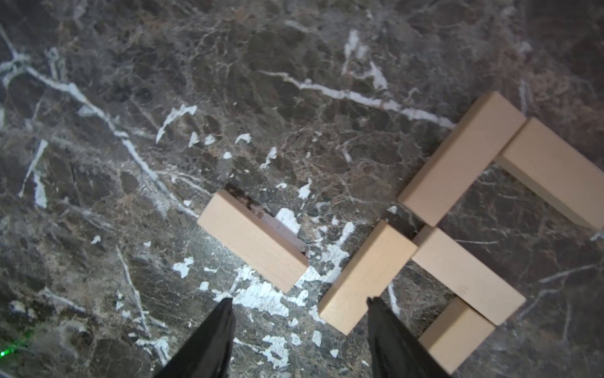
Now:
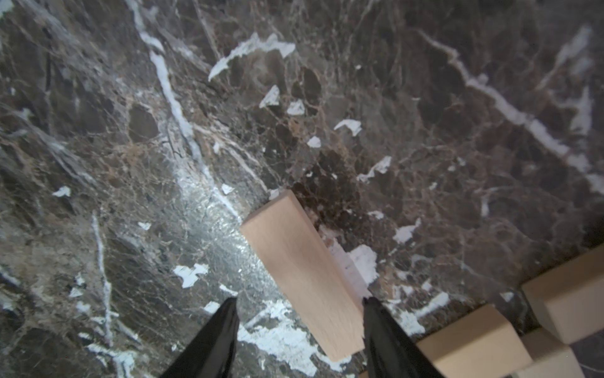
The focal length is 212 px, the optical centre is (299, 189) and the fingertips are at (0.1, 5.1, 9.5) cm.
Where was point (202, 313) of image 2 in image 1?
[199, 292]
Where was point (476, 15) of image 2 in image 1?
[288, 50]
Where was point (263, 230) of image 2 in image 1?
[211, 219]
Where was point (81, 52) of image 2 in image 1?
[87, 154]
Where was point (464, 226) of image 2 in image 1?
[340, 172]
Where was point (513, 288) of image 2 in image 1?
[394, 202]
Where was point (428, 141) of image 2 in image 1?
[293, 129]
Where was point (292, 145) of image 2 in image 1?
[215, 161]
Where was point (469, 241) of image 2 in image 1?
[348, 181]
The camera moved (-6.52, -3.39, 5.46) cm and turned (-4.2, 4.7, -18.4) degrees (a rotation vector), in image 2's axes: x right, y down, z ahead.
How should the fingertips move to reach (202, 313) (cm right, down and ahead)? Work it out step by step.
Match in image 1: (199, 292)
Lens distortion: small
With the camera's turn undone = (199, 292) rotated by (4.2, -4.7, 18.4) degrees = (154, 238)
Shift in y = 238 − 313 = -75 px
Pixels from centre = 238 − 189 = 49 px
Depth = (focal length × move down − pixels from centre × move ahead) ÷ shift = (212 × (-3.39) − 49 × 5.46) ÷ (-75) = (-718.68 − 267.54) ÷ (-75) = -986.22 ÷ (-75) = 13.1 cm
Right of the camera ≈ -6.1 cm
Down from the camera ≈ 7.1 cm
Offset = (right, down, depth) − fingertips = (-6.1, 7.1, 13.1) − (0.1, 5.1, 9.5) = (-6.2, 2.0, 3.6) cm
Between the fingers? no
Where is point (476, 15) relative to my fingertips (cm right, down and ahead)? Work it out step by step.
Match in image 1: (288, 50)
Lens distortion: small
With the camera's turn undone = (288, 50) rotated by (4.2, -4.7, 18.4) degrees = (319, 28)
Shift in x = 319 − 476 = -157 px
Pixels from centre = 319 − 299 = 20 px
Depth = (focal length × move right − pixels from centre × move ahead) ÷ shift = (212 × (-6.52) − 20 × 5.46) ÷ (-157) = (-1382.24 − 109.2) ÷ (-157) = -1491.44 ÷ (-157) = 9.5 cm
Right of the camera ≈ 7.9 cm
Down from the camera ≈ -7.3 cm
Offset = (right, down, depth) − fingertips = (7.9, -7.3, 9.5) − (0.1, 5.1, 9.5) = (7.8, -12.4, 0.0) cm
Between the fingers? no
